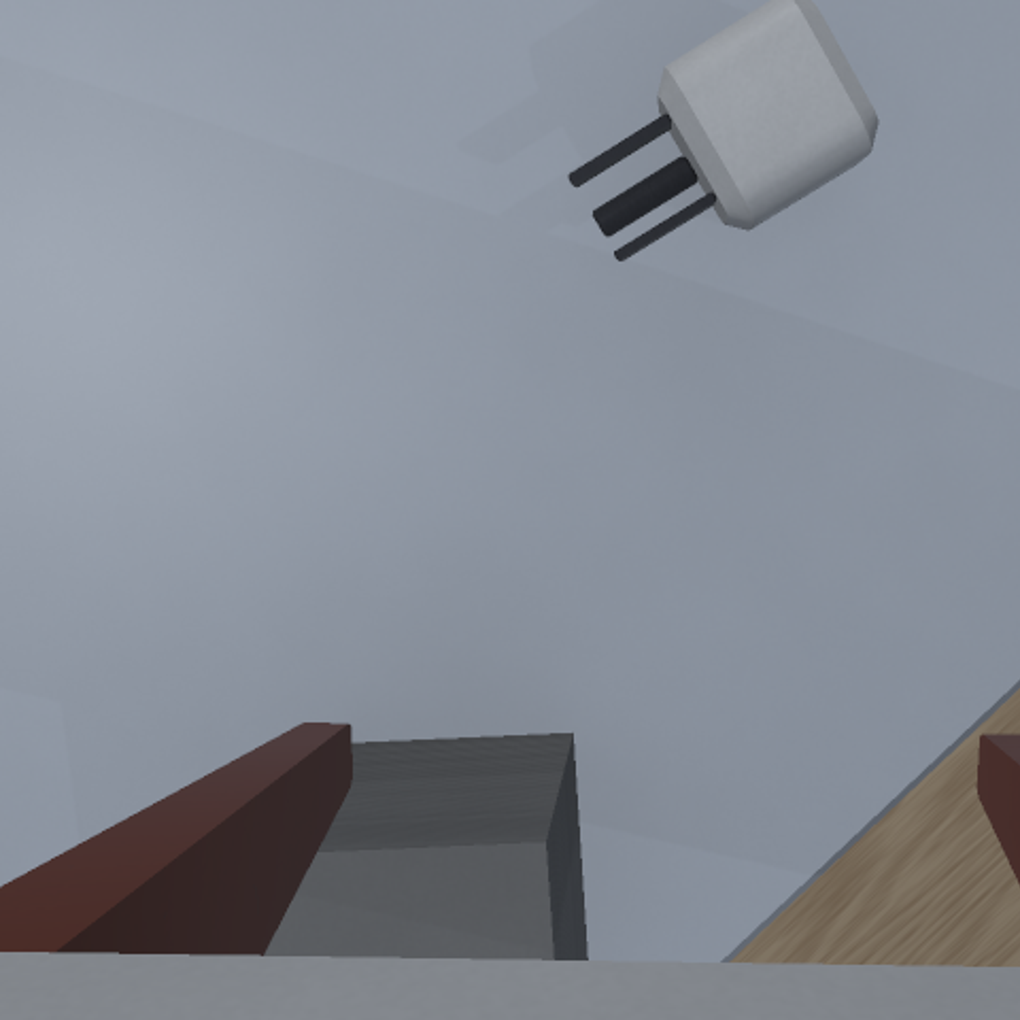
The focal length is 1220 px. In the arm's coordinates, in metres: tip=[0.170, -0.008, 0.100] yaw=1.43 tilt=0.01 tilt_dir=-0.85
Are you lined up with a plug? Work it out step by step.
Plug: pixel (746, 124)
Going straight down, the gripper lands at: (668, 663)
Error right in the picture ≈ 0.010 m
Error up in the picture ≈ 0.085 m
Picture right, in the arm's axes = (cos(yaw), sin(yaw)) = (cos(1.43), sin(1.43)) = (0.140, 0.990)
Picture up, in the arm's axes = (-sin(yaw), cos(yaw)) = (-0.990, 0.140)
Move = error right × picture right + error up × picture up = 0.010 × (0.140, 0.990) + 0.085 × (-0.990, 0.140) = (-0.083, 0.022) m
Goal = tip + move = (0.170, -0.008) + (-0.083, 0.022) = (0.087, 0.014) m
Length of the move = √((-0.083)² + 0.022²) = 0.086 m
Lined up (within 0.02 m)? 0.086 ≥ 0.02, so no
